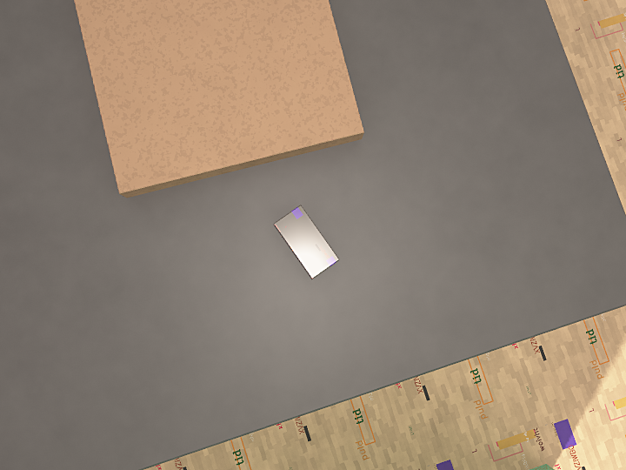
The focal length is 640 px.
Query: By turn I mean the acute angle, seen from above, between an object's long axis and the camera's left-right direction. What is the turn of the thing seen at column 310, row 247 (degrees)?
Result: Around 55°.
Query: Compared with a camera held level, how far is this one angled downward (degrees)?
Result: Around 85°.
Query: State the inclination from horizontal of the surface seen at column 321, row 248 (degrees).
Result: Around 0°.
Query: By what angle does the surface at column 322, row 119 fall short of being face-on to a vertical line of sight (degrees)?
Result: Around 0°.
